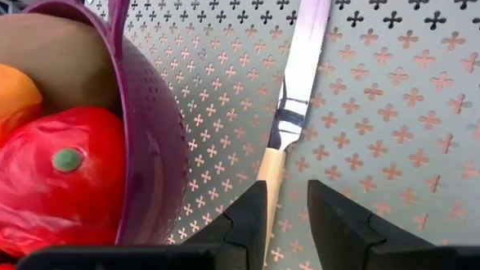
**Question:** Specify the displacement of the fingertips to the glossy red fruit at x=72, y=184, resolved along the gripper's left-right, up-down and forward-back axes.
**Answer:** left: 6.7 centimeters, up: 1.6 centimeters and back: 2.6 centimeters

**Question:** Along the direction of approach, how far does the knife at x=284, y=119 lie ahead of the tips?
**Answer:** 3.3 centimeters

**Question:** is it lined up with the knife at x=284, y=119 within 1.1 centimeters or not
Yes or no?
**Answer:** no

